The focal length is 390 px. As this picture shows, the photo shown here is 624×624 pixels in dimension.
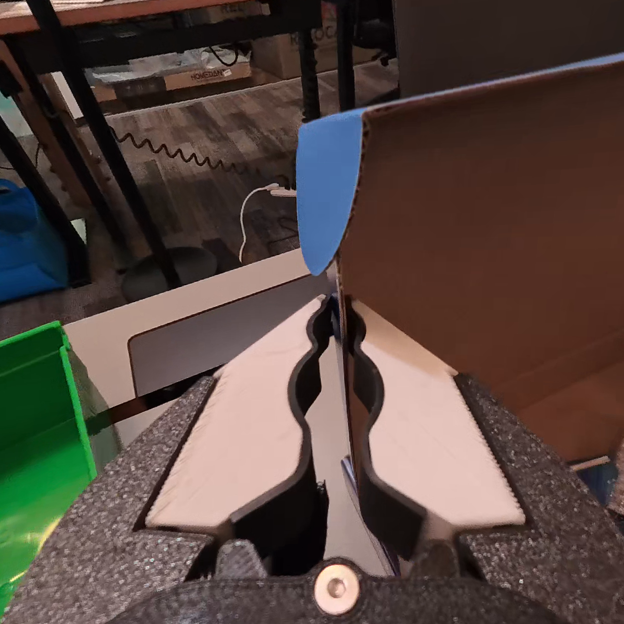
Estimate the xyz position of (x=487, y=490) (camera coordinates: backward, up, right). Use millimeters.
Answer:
(-64, -31, 31)

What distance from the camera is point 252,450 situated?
7.5 cm

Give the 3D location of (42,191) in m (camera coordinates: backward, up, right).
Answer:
(-1.688, 0.471, -1.060)

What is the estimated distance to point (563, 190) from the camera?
16.4 cm

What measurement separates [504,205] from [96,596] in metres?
0.17

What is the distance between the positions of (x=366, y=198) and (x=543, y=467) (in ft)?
0.29

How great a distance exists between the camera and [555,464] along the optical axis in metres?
0.07

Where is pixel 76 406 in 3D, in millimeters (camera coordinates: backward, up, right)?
(-279, -66, -160)

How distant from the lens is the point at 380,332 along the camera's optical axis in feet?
0.36

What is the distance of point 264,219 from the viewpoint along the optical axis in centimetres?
196.8

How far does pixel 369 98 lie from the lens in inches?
121.62

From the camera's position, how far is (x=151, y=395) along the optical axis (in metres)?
0.41

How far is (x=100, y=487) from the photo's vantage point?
0.07 metres

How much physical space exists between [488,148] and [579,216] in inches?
3.35

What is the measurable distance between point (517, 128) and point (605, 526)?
0.12 m

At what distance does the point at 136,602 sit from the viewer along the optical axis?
5.3cm
